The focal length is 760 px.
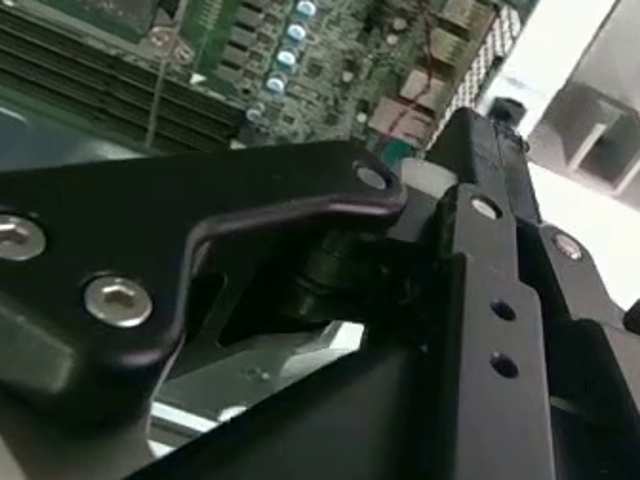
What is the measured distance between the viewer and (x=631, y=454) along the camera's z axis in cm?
7.9

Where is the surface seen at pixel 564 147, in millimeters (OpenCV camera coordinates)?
(121, -46, 360)

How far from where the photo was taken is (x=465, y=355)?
0.263ft

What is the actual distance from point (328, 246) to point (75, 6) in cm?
29.7

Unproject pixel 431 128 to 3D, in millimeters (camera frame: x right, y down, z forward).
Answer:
(50, -50, 334)

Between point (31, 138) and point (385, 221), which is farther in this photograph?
point (31, 138)

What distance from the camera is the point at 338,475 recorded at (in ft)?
0.234

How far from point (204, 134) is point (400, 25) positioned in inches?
4.64

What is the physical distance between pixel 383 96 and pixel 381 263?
0.765ft

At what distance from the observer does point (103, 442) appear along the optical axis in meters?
0.073

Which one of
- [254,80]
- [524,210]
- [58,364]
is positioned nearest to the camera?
[58,364]

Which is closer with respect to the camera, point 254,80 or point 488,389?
point 488,389

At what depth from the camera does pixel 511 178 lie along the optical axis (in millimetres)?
139

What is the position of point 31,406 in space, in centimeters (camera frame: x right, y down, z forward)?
(-2.6, 1.5, 7.3)

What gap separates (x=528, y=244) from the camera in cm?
12.2

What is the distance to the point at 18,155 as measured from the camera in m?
0.372

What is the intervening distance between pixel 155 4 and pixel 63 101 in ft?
0.246

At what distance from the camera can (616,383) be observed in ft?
0.284

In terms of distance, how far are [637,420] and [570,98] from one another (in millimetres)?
305

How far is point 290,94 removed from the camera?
0.369 metres

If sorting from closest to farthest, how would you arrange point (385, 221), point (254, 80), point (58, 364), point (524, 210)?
1. point (58, 364)
2. point (385, 221)
3. point (524, 210)
4. point (254, 80)

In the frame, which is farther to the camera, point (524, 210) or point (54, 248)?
point (524, 210)
